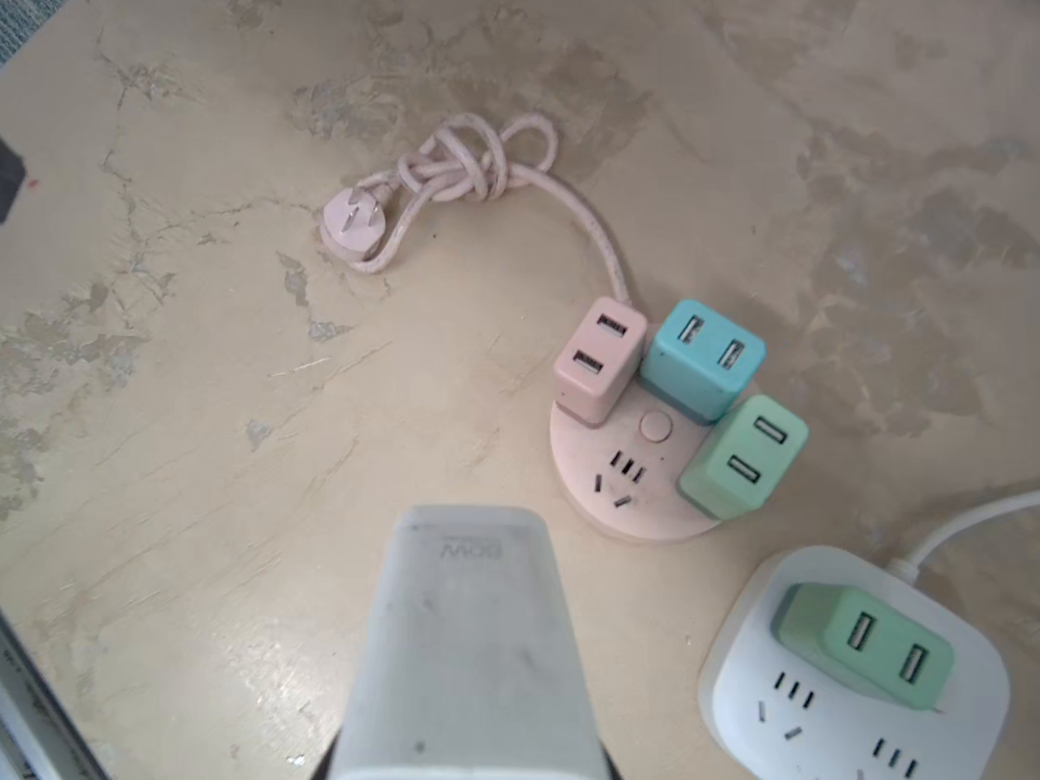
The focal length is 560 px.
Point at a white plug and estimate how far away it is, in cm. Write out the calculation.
Pixel: (353, 211)
Endpoints: (329, 249), (378, 199)
Size in the image = √((378 - 329)² + (249 - 199)²) = 70 px
True size ≈ 4.1 cm
Depth = focal length · true size / size in the image = 560 · 4.1 / 70 = 32.8 cm
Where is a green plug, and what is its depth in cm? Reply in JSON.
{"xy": [838, 628], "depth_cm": 19.7}
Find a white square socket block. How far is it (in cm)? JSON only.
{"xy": [877, 766], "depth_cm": 22.5}
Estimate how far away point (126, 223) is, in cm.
38.2
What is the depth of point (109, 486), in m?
0.339
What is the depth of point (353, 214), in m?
0.321
